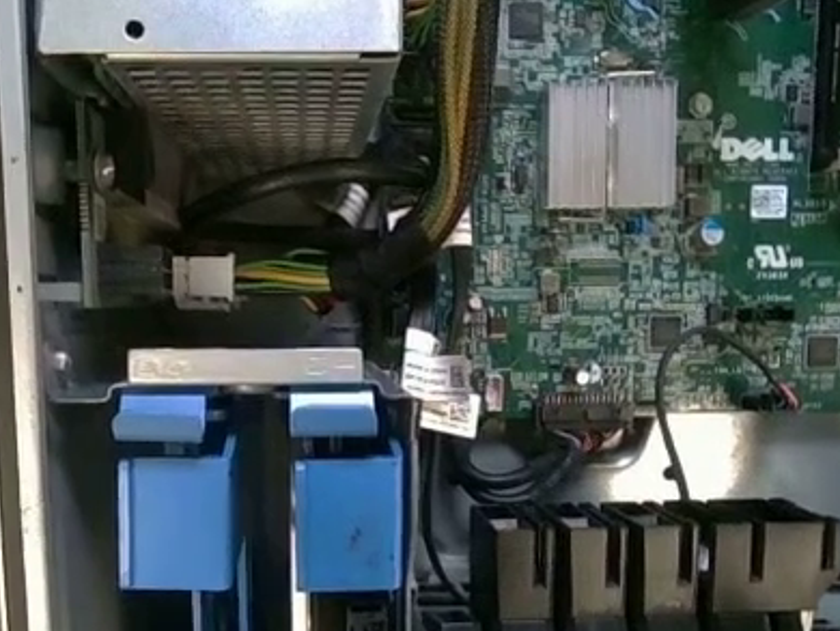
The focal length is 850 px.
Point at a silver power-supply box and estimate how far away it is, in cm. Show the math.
Location: (235, 3)
Endpoints: (39, 31), (399, 31)
Apparent size = 399 − 39 = 360 px
Physical size ≈ 6.2 cm
Depth = focal length × physical size ÷ apparent size = 850 × 6.2 ÷ 360 = 14.6 cm
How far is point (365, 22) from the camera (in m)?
0.145
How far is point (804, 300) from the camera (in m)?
0.303
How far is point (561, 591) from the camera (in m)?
0.236
